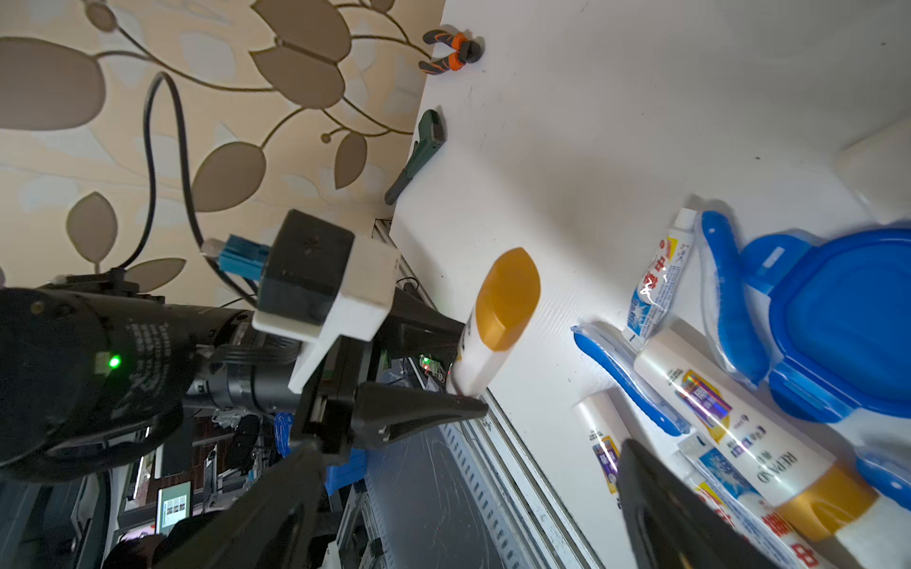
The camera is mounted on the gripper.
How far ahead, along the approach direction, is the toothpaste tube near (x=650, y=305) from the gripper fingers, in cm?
14.8
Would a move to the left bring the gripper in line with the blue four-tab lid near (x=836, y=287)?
no
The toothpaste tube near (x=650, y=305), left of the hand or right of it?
right
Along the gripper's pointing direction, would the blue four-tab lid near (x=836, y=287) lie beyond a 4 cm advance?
yes
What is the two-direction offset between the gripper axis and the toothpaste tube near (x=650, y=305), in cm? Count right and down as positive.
(14.1, 3.8)
